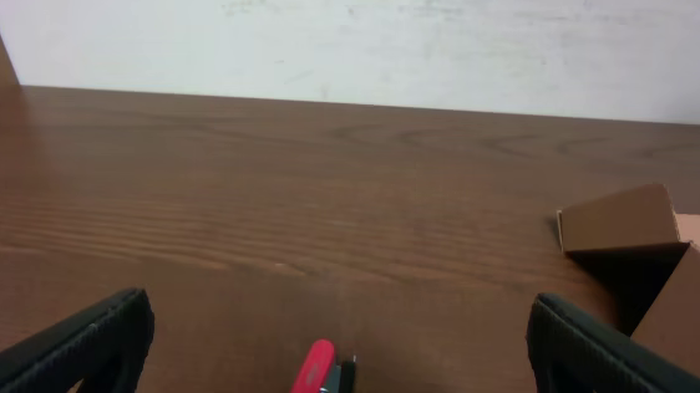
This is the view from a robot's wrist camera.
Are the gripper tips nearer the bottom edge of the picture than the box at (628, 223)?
yes
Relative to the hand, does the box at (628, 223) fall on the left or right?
right
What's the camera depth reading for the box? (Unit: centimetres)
27.9
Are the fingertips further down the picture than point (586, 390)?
no
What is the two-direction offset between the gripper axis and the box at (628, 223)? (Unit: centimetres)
right: 20.4 / down: 8.4
